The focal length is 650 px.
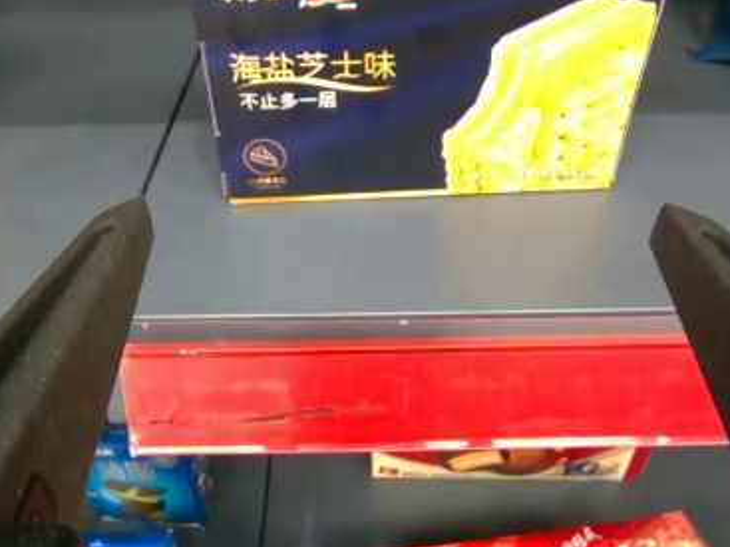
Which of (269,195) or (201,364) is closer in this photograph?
(201,364)

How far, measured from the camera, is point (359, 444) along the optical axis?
0.235 meters

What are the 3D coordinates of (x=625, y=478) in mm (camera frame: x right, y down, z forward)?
(252, 198, 639)

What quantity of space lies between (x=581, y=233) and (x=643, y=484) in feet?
1.540

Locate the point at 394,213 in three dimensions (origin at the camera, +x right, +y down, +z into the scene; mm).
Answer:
(12, -25, 273)

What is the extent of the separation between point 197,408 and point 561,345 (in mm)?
127

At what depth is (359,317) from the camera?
0.740ft

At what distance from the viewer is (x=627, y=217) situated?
268 mm

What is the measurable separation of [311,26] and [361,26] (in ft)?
0.059

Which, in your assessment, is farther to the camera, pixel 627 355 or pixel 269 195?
pixel 269 195

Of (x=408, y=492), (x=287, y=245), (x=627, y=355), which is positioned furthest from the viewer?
(x=408, y=492)

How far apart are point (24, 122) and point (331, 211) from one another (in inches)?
7.00

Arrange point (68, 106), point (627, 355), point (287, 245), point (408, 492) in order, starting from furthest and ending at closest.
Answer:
point (408, 492)
point (68, 106)
point (287, 245)
point (627, 355)

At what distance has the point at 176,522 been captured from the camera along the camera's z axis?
1.944 feet

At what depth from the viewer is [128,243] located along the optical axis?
0.108 meters

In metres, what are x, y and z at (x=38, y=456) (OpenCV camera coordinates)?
(-0.038, 0.021, 0.076)

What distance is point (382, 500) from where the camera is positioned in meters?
0.626

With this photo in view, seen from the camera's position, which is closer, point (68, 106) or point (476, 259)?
point (476, 259)

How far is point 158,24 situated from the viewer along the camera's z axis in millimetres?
417

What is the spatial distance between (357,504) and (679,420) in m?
0.440

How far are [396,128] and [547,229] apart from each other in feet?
0.242

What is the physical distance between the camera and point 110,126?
32.6cm

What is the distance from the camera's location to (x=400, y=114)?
0.256 meters
